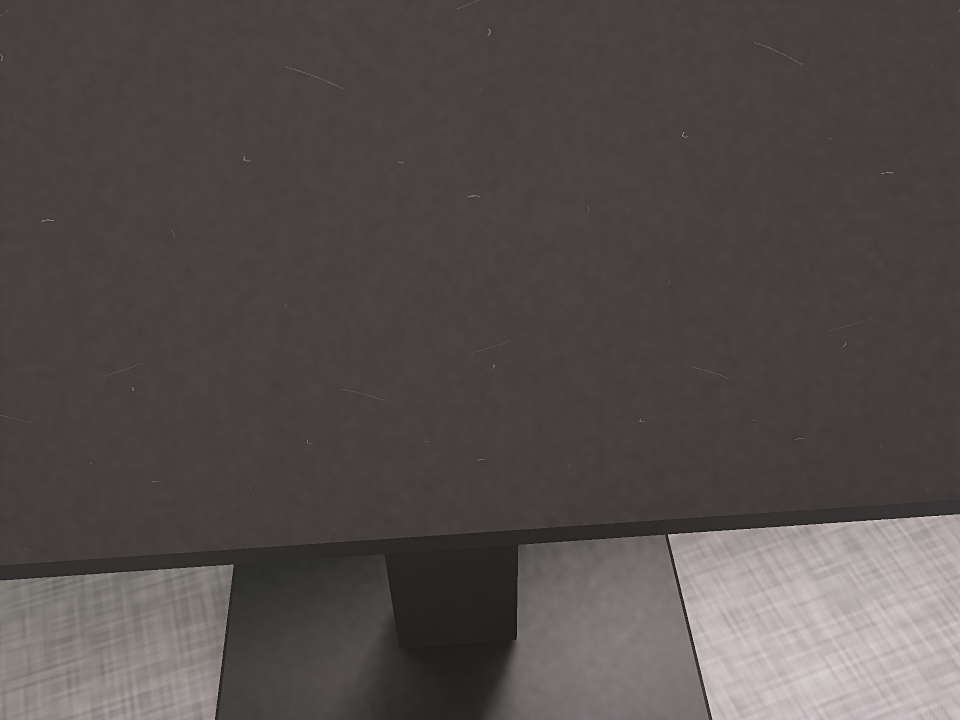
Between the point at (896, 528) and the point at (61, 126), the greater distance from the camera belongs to the point at (896, 528).
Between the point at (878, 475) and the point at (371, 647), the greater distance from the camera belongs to the point at (371, 647).
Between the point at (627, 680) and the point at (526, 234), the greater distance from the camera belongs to the point at (627, 680).
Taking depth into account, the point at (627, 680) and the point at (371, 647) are 11.9 cm apart.
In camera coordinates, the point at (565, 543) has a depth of 50.1 cm.
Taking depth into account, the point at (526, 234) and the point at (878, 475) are 18.4 cm apart.
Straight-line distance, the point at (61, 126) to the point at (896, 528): 44.3 cm.
